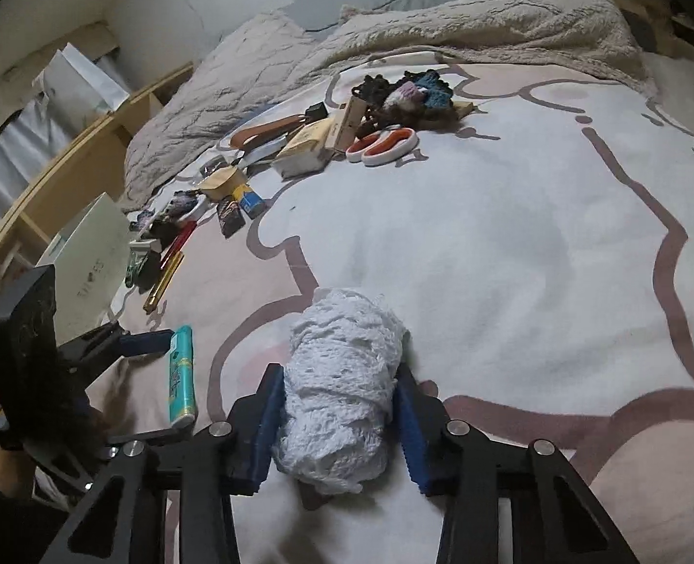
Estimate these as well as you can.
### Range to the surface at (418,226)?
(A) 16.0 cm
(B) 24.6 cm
A

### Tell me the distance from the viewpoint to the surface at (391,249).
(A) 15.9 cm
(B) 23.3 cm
A

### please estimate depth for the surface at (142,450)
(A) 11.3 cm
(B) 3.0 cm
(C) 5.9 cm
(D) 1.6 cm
C

